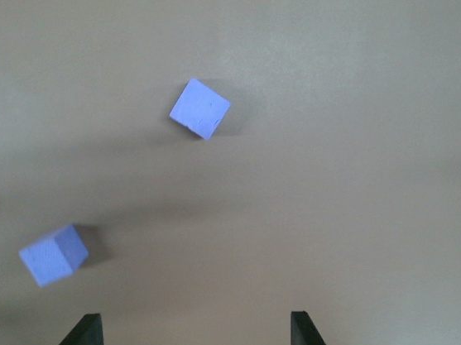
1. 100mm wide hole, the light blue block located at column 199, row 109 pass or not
Yes.
